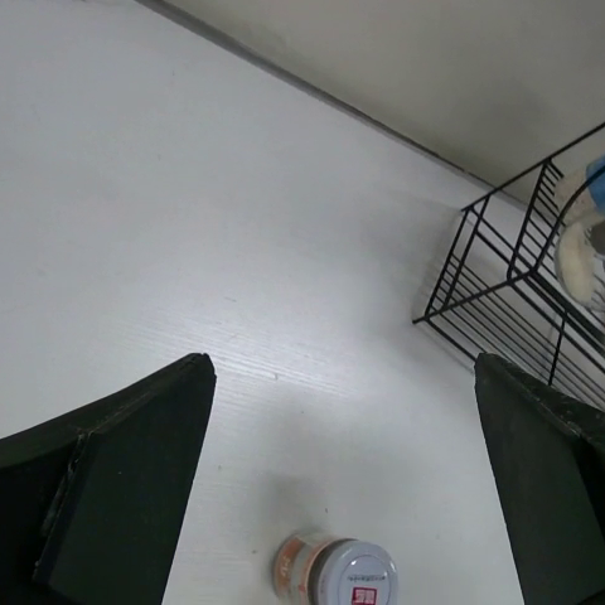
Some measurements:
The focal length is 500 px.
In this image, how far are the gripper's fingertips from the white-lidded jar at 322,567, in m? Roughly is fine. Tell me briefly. It's 0.26 metres.
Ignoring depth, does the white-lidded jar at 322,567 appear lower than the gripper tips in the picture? Yes.
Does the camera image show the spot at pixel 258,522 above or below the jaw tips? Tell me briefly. The spot at pixel 258,522 appears below the jaw tips in the camera image.
